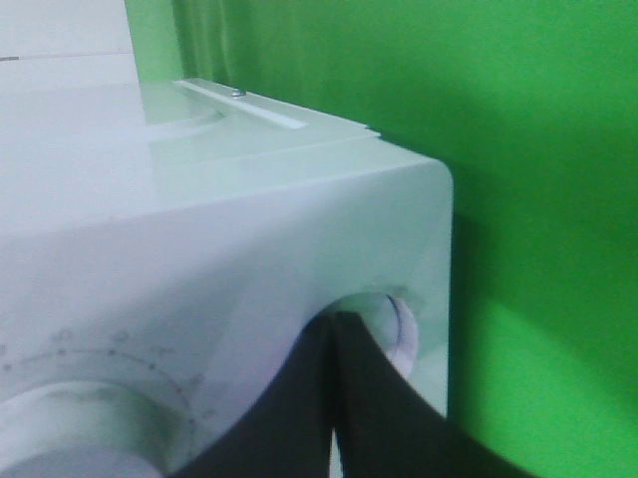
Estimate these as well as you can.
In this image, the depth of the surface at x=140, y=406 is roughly 9 centimeters.
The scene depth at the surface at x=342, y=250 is 11 centimeters.
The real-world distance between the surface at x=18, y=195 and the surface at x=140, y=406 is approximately 5 centimeters.
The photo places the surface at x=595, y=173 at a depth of 10 centimeters.
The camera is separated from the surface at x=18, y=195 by 10 centimeters.
